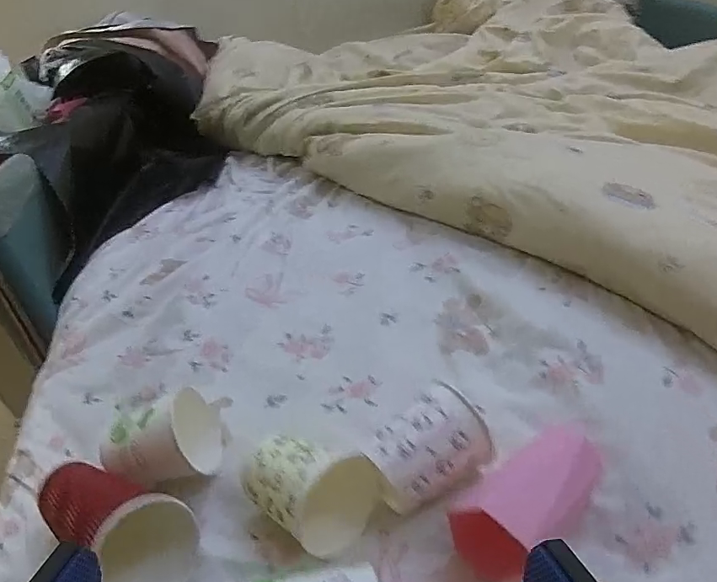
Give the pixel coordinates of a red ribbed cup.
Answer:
(118,534)

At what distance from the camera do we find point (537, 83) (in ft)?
2.642

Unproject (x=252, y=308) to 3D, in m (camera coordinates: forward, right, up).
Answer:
(0.539, -0.111, -0.017)

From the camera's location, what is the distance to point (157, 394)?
450mm

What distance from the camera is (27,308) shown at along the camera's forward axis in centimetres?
56.1

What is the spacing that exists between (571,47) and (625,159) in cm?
62.6

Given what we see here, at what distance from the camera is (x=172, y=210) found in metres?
0.777

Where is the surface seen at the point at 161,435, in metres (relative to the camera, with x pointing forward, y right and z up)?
(0.334, -0.138, -0.098)

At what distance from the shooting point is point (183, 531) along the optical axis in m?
0.298

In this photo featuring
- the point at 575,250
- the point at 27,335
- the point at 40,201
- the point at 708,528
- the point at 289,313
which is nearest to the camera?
the point at 708,528

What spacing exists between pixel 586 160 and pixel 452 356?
0.926 ft

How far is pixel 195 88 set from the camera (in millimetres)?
1135

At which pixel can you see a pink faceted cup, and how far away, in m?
(527, 504), 0.253 m

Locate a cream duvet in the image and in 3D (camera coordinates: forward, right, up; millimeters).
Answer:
(628,151), at (549, 321, 181)

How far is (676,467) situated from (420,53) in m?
1.080

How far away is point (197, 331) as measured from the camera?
520 millimetres

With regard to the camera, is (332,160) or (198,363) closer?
(198,363)

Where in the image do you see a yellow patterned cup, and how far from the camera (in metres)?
(312, 500), 0.276 metres

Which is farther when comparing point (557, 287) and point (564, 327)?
point (557, 287)

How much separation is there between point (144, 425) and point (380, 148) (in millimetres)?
461

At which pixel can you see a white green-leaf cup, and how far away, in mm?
(164, 433), 333 mm

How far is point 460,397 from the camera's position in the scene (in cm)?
31.5

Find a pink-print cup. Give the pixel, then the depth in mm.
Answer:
[434,445], 300 mm
